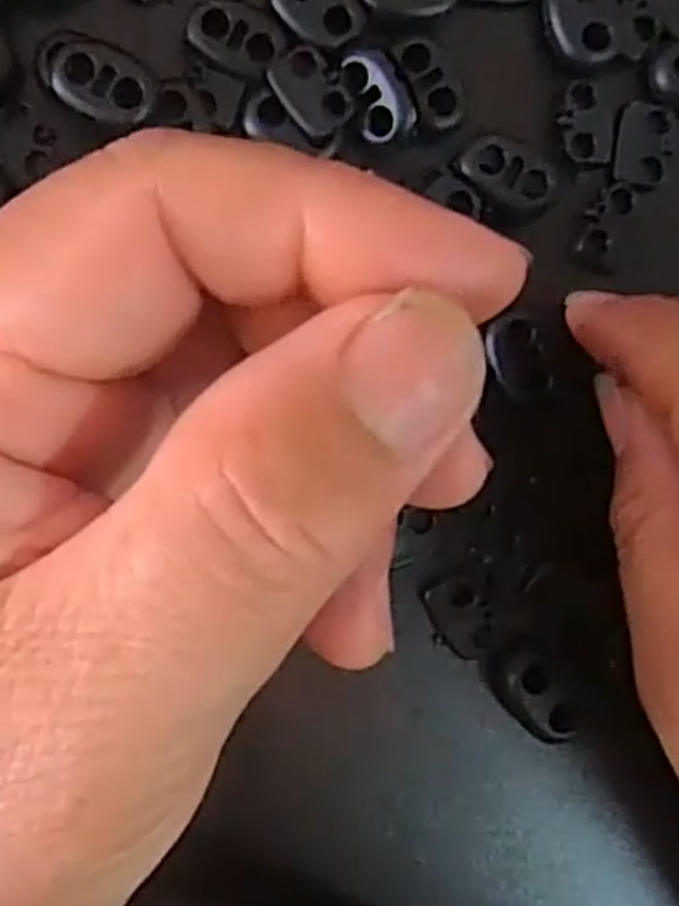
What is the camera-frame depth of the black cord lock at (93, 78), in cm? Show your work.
Edge pixels: (46, 55), (153, 109)
Actual size across the line of sight ≈ 2.3 cm
Size in pixels = √((153 - 46)² + (109 - 55)²) = 120 px
Focal length ≈ 930 px
Depth = focal length · actual size / size in pixels = 930 · 2.3 / 120 = 17.8 cm
